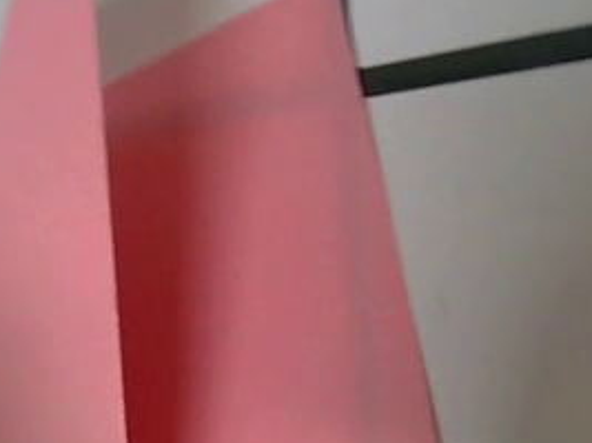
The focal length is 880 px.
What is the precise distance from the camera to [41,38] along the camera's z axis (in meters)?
0.116

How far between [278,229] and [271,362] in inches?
0.79

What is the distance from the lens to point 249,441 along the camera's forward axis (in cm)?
13.5

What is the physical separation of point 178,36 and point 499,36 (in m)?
0.054

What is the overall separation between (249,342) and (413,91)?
0.046 m

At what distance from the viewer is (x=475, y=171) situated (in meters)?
0.109

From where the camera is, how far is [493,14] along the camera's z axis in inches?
4.20

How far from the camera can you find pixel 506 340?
107mm

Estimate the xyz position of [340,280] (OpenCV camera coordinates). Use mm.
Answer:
(6, 8, 122)

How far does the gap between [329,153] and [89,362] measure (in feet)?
0.147

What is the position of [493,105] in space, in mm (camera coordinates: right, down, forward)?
(24, -14, 107)

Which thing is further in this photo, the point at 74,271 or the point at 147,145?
the point at 147,145

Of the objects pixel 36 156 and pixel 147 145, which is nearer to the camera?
pixel 36 156

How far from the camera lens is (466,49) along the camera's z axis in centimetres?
10.9

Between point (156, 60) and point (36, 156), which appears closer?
point (36, 156)

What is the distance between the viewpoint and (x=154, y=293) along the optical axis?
146 mm

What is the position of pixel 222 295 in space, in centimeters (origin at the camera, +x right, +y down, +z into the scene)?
(-1.1, 1.2, 13.7)

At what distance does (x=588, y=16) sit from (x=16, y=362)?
9.1 cm

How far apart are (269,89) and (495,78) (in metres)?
0.035

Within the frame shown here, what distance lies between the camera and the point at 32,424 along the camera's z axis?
0.131 m

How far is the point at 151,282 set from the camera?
0.146m
